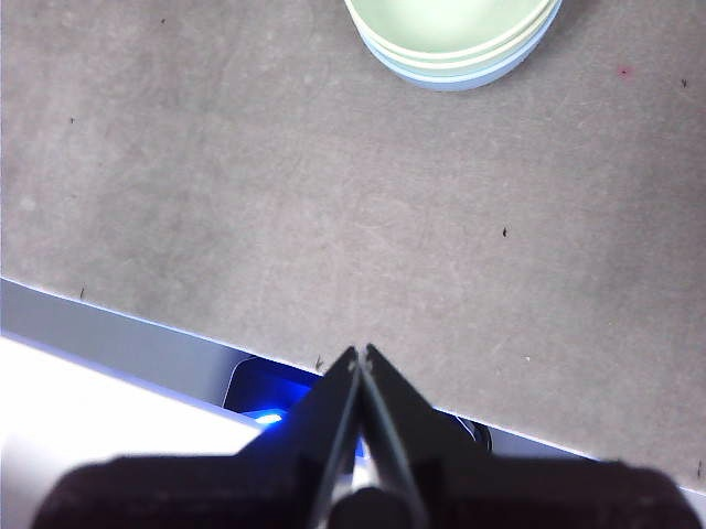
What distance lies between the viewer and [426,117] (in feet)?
1.207

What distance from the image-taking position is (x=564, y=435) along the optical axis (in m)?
0.320

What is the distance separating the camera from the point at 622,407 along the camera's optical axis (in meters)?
0.314

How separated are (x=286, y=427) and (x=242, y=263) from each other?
0.314 m

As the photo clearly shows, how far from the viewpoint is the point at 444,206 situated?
357mm

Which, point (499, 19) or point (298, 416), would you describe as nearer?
point (298, 416)

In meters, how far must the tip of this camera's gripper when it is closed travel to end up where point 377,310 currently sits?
0.226

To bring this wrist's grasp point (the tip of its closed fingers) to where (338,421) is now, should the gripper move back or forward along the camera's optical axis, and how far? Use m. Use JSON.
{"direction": "back", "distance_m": 0.043}

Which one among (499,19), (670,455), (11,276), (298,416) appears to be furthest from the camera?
(11,276)

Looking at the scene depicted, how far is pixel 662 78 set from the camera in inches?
13.01

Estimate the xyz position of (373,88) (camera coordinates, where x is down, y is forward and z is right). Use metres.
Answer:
(-0.133, 0.381, 0.009)

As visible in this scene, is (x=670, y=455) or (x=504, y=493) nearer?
(x=504, y=493)

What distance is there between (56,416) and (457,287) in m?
0.349

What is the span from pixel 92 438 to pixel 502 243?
360 millimetres

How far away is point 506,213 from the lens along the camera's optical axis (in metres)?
0.345

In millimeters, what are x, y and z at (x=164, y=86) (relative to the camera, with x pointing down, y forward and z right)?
(-151, 428, -169)

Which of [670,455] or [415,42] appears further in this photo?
[415,42]

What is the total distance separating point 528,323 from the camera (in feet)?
1.093

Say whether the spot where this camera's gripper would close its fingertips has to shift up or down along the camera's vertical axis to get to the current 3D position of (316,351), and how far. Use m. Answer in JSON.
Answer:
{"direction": "down", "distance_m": 0.040}

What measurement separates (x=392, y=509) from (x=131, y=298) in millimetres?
392

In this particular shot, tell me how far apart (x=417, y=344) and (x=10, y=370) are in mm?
358

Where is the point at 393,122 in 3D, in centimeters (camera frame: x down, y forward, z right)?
(-10.5, 37.4, 2.4)

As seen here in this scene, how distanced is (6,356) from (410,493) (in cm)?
48.7

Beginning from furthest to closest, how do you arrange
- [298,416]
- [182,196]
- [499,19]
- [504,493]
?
1. [182,196]
2. [499,19]
3. [298,416]
4. [504,493]

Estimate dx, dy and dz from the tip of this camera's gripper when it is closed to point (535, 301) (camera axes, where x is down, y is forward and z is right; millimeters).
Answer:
(0, 200, 117)

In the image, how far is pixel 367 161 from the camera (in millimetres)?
376

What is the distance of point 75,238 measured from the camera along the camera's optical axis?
432 mm
